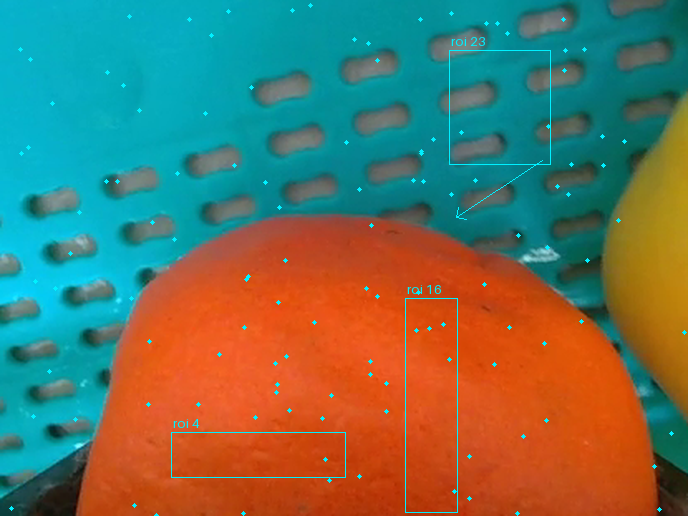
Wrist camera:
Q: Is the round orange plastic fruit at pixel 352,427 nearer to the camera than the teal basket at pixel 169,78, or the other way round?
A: The round orange plastic fruit
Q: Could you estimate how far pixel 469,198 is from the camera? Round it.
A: 12 cm
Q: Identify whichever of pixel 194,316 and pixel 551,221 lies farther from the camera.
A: Pixel 551,221
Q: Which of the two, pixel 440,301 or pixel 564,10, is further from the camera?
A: Pixel 564,10
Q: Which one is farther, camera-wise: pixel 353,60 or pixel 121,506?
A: Pixel 353,60
